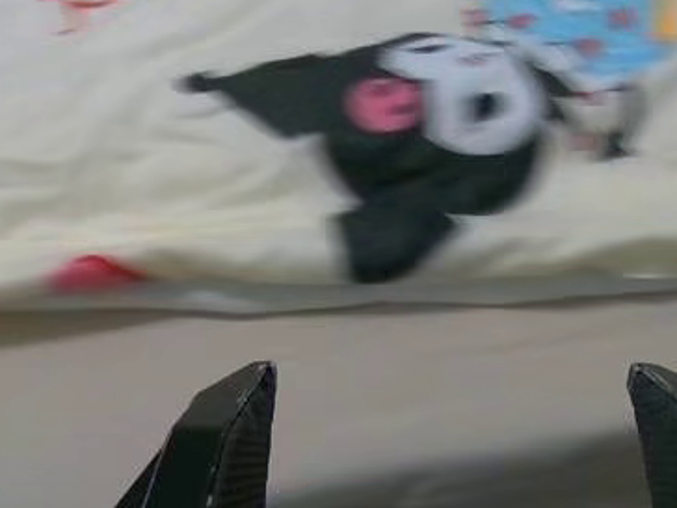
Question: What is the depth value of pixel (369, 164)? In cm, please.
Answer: That's 42.5 centimeters.

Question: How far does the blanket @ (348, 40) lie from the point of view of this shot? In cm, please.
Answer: It's about 46.5 centimeters away.

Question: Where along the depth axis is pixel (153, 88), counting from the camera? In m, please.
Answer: 0.455 meters from the camera.

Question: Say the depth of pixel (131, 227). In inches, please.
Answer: About 16.4 inches.

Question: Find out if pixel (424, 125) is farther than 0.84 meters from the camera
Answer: No.

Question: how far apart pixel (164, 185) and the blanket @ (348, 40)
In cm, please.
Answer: I'd say 14.2 centimeters.

